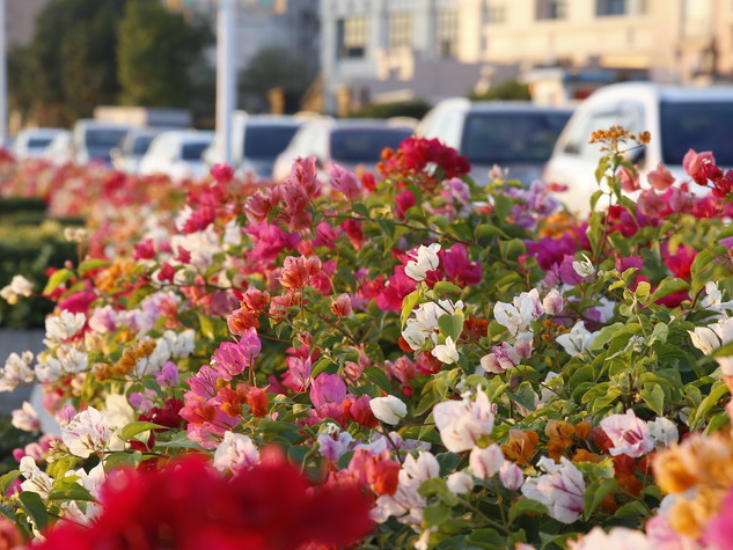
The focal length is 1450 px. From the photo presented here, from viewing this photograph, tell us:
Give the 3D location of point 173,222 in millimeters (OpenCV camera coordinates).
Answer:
(-953, -257, 7119)

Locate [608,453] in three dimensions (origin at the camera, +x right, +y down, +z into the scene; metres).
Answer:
(0.40, 0.29, 2.40)

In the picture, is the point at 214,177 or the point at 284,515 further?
the point at 214,177

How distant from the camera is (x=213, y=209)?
14.3 feet

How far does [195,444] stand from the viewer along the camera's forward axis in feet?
8.31

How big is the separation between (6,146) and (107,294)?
33.7 m

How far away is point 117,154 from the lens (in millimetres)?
26403

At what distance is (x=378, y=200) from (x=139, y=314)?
0.72 meters

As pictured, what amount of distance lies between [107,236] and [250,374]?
592cm

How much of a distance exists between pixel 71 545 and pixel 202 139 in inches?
963

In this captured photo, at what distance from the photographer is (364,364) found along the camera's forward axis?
2.96 meters

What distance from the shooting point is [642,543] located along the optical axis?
5.45 ft

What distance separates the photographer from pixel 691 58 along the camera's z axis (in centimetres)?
4608

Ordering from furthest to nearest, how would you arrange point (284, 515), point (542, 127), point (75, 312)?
1. point (542, 127)
2. point (75, 312)
3. point (284, 515)

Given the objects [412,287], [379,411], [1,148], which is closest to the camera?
[379,411]

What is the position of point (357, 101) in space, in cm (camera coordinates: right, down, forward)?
(-44, -816, 6810)

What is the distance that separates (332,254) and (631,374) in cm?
128

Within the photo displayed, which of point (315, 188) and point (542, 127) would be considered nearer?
point (315, 188)

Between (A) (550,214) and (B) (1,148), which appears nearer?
(A) (550,214)

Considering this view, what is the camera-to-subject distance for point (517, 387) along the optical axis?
9.60 feet

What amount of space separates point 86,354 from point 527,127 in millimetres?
11166

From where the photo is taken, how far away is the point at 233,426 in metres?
2.54

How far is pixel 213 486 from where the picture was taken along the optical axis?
1190mm
